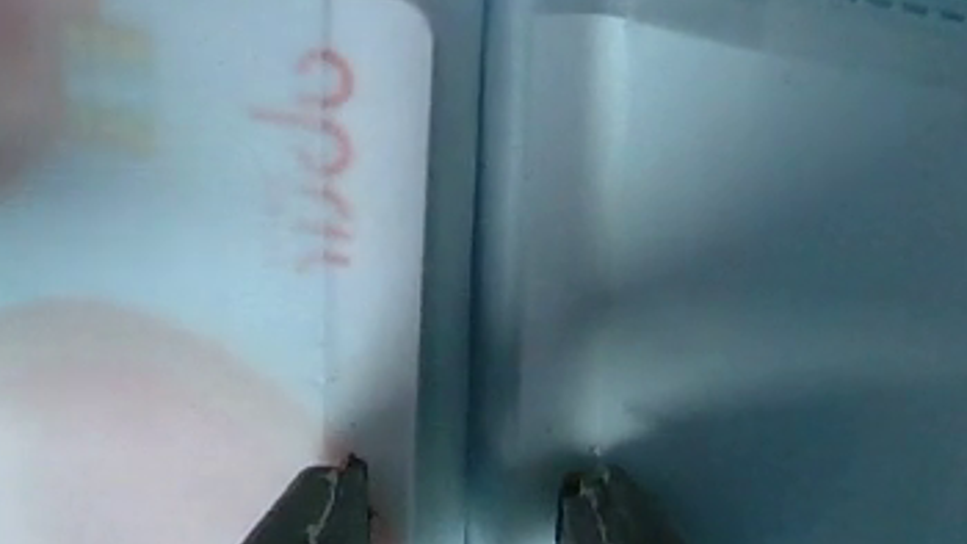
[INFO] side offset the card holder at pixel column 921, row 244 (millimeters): 30 to the right
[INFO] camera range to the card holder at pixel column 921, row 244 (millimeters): 72
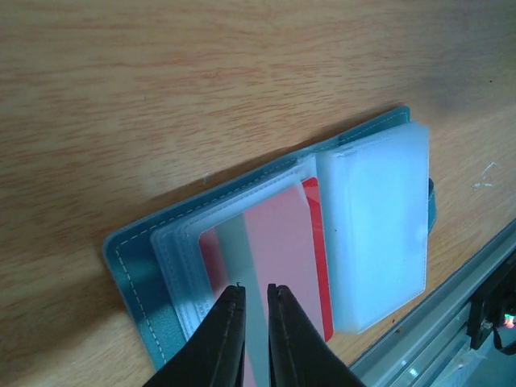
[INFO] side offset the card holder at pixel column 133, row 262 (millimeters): 36 to the left
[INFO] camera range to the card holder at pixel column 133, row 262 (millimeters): 91
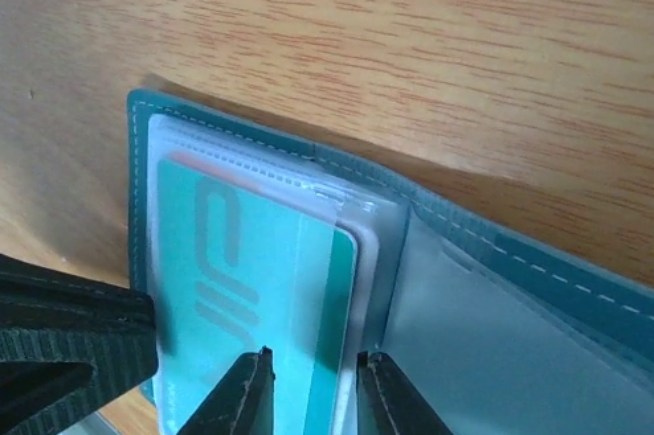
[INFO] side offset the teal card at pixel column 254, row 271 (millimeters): 13 to the left
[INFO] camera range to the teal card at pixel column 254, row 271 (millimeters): 108
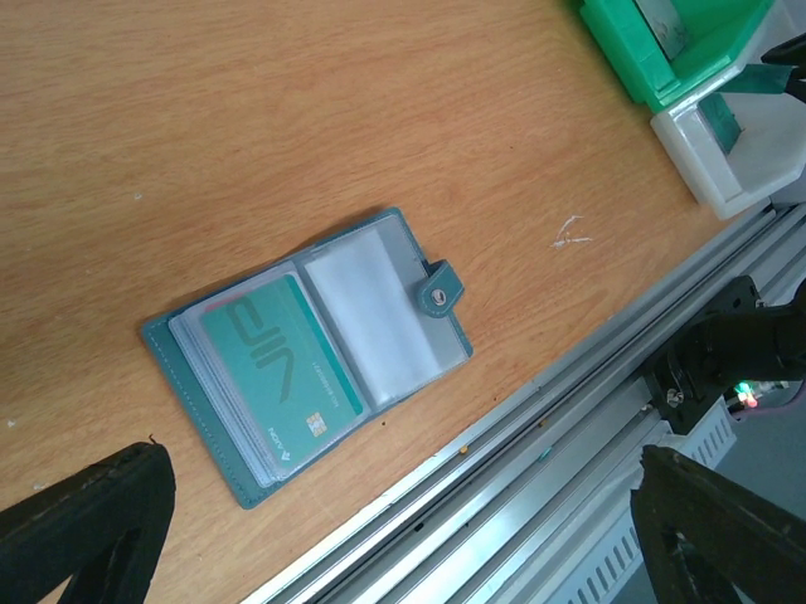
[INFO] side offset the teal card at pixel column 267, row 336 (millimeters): 69 to the left
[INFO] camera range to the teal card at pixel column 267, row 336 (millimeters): 248
